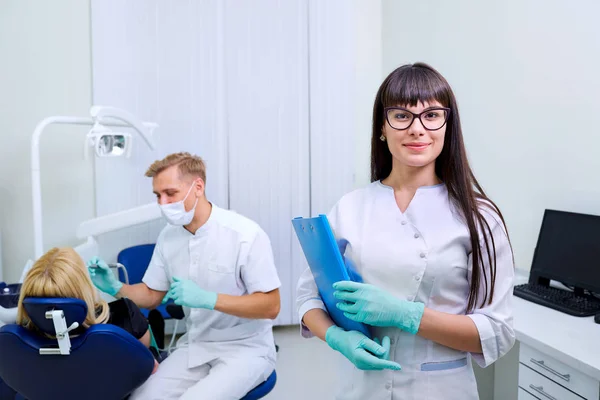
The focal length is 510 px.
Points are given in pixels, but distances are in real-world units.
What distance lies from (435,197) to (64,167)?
2.74m

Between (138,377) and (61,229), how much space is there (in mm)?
2078

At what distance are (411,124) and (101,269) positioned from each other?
54.4 inches

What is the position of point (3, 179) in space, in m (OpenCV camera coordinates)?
(-1.80, -0.12, 3.11)

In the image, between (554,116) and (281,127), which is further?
(281,127)

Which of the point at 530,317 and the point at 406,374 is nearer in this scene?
the point at 406,374

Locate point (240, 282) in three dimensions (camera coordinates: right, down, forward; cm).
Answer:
(-22, 31, 193)

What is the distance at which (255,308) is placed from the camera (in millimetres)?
1804

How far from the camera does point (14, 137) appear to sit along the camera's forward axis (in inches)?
122

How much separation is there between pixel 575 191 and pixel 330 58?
1.90 metres

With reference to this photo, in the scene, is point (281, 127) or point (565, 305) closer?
point (565, 305)

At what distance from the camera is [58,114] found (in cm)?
312

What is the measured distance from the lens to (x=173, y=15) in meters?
3.21

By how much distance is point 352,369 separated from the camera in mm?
1164

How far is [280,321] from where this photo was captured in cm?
356

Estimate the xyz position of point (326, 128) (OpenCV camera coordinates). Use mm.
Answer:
(182, -490, 3516)

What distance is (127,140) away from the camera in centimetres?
268

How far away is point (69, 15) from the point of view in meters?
3.10

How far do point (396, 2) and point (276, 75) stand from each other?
965mm

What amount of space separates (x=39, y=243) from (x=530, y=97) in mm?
2319

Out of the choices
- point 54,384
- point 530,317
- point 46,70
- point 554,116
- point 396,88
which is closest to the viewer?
point 396,88

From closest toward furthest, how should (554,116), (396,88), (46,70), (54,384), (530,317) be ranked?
(396,88) → (54,384) → (530,317) → (554,116) → (46,70)

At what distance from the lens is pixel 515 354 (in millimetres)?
2252
